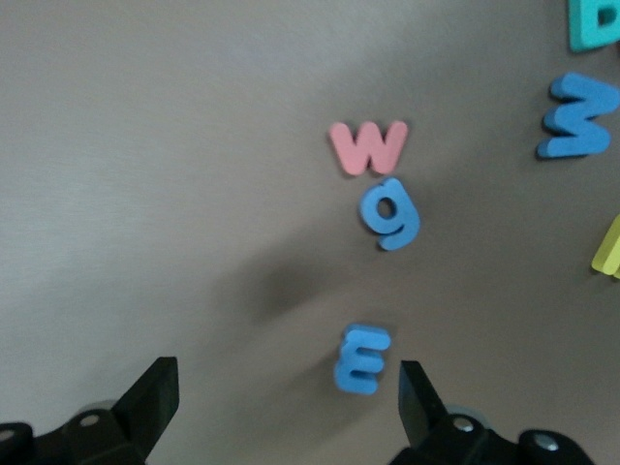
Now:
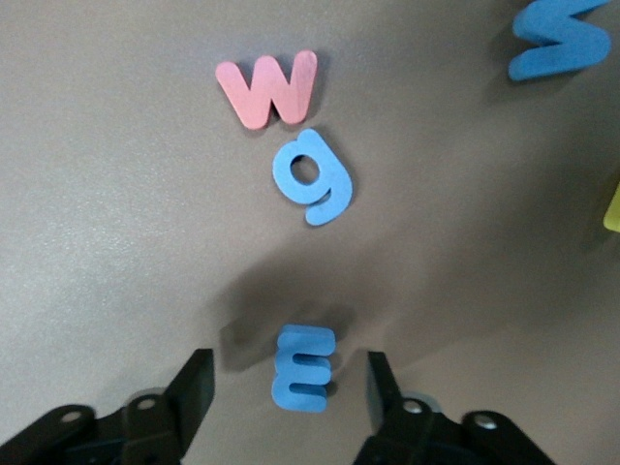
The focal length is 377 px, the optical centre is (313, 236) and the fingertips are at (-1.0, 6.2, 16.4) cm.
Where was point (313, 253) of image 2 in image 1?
[381, 270]
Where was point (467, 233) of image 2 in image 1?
[496, 265]
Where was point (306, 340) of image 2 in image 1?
[368, 337]
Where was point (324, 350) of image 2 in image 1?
[380, 345]
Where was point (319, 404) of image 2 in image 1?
[371, 387]
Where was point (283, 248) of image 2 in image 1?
[358, 264]
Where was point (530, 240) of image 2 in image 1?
[539, 273]
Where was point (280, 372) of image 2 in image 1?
[344, 361]
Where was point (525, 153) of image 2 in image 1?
[542, 210]
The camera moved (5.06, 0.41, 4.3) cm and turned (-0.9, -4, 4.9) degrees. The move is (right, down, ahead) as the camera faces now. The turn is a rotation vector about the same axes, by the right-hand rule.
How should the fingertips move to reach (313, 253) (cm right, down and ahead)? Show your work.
In image 1: (381, 270)
Lens distortion: small
With the camera's turn undone = (381, 270) rotated by (0.9, 4, -4.9) degrees = (411, 257)
Parallax in x = 411 - 313 = 98 px
Pixels from centre = 411 - 313 = 98 px
Depth = (focal length * move right - pixels from centre * move ahead) / parallax = (377 * 5.06 - 98 * 4.3) / 98 = (1907.62 - 421.4) / 98 = 1486.22 / 98 = 15.2 cm
Right of the camera = (x - centre x) * depth / focal length = (313 - 313) * 15.2 / 377 = 0.0 cm
Down from the camera = (y - centre y) * depth / focal length = (253 - 236) * 15.2 / 377 = 0.7 cm
Offset = (right, down, depth) - fingertips = (0.0, 0.7, 15.2) - (-1.0, 6.2, 16.4) = (1.0, -5.5, -1.2) cm
Between the fingers? no
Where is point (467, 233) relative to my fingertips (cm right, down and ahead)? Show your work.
In image 1: (496, 265)
Lens distortion: small
With the camera's turn undone = (496, 265) rotated by (0.9, 4, -4.9) degrees = (531, 243)
Parallax in x = 531 - 467 = 64 px
Pixels from centre = 531 - 313 = 218 px
Depth = (focal length * move right - pixels from centre * move ahead) / parallax = (377 * 5.06 - 218 * 4.3) / 64 = (1907.62 - 937.4) / 64 = 970.22 / 64 = 15.2 cm
Right of the camera = (x - centre x) * depth / focal length = (467 - 313) * 15.2 / 377 = 6.2 cm
Down from the camera = (y - centre y) * depth / focal length = (233 - 236) * 15.2 / 377 = -0.1 cm
Offset = (right, down, depth) - fingertips = (6.2, -0.1, 15.2) - (-1.0, 6.2, 16.4) = (7.2, -6.3, -1.2) cm
Between the fingers? no
